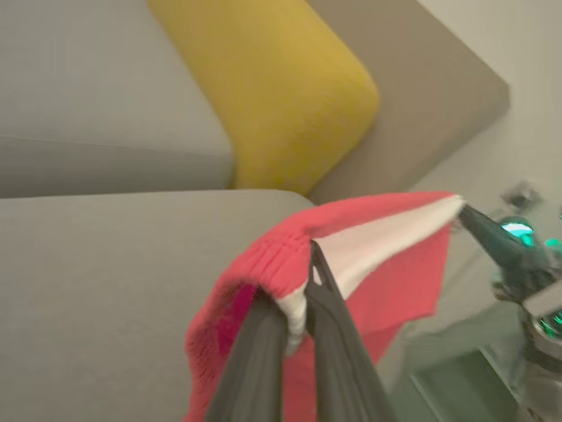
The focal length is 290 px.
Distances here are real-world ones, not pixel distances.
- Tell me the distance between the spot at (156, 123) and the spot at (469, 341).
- about 108.4 cm
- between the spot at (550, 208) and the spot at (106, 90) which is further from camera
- the spot at (550, 208)
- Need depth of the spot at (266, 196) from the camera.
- about 69.1 cm
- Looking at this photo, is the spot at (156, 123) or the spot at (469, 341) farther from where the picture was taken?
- the spot at (469, 341)
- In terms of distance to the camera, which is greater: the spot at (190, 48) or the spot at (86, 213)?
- the spot at (190, 48)
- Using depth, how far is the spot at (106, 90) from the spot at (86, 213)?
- about 31.8 cm
